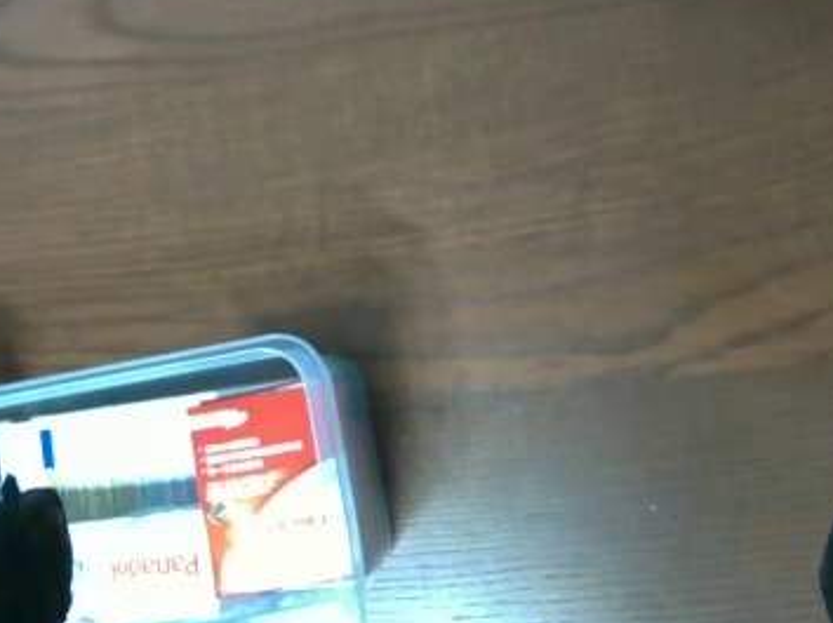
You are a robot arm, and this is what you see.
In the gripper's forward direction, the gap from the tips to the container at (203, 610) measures 18.4 cm.
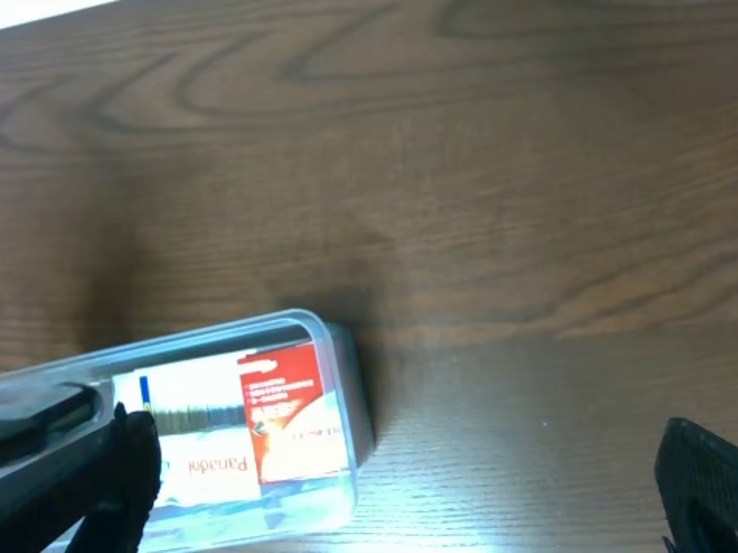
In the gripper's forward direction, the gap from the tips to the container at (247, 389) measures 20.8 cm.
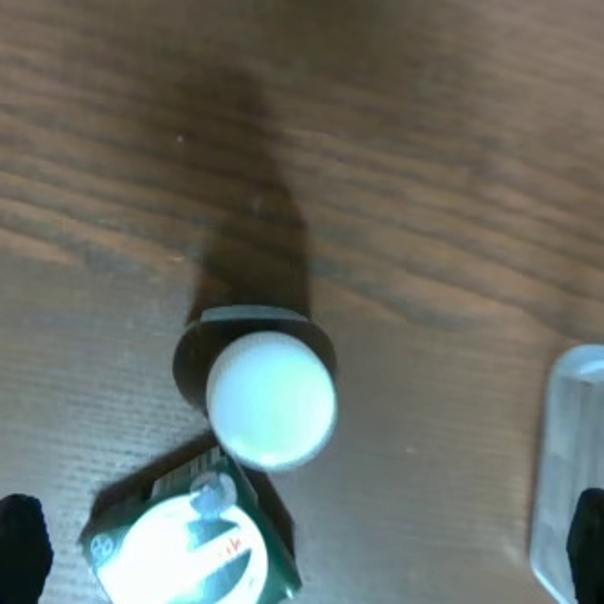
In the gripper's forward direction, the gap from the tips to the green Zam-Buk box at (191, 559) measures 8.9 cm.
